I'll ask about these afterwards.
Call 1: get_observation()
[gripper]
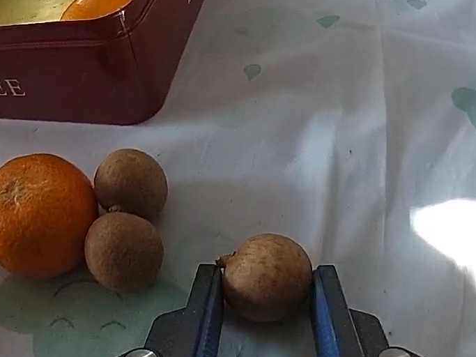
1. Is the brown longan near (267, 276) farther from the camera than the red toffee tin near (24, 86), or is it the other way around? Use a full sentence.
As for the brown longan near (267, 276) and the red toffee tin near (24, 86), the farther away is the red toffee tin.
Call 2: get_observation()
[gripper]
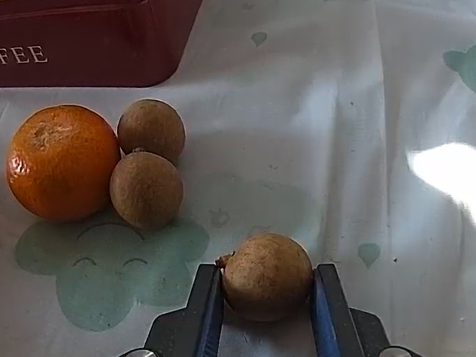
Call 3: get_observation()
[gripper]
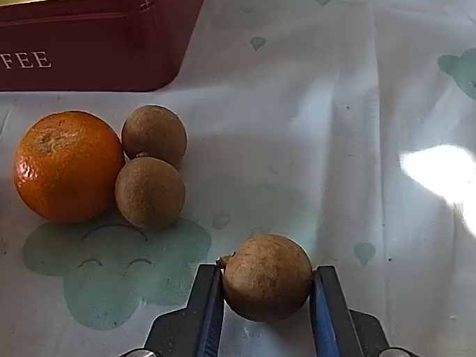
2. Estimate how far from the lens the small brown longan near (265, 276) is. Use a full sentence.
As far as I can tell, the small brown longan near (265, 276) is 10.8 centimeters from the camera.
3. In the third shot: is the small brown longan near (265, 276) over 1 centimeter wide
Yep.
